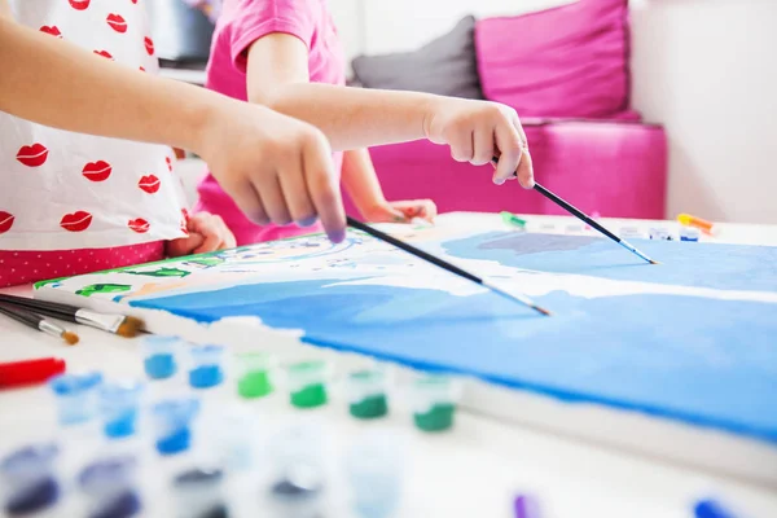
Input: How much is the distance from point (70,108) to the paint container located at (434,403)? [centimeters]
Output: About 30 centimetres
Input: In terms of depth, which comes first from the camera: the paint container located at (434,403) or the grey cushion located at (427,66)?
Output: The paint container
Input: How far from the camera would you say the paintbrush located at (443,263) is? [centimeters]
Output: About 56 centimetres
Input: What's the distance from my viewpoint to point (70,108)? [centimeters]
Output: About 56 centimetres
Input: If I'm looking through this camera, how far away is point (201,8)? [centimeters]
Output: About 199 centimetres
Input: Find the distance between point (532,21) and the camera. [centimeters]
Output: About 189 centimetres
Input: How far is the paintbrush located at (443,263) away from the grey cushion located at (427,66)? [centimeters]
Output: About 150 centimetres
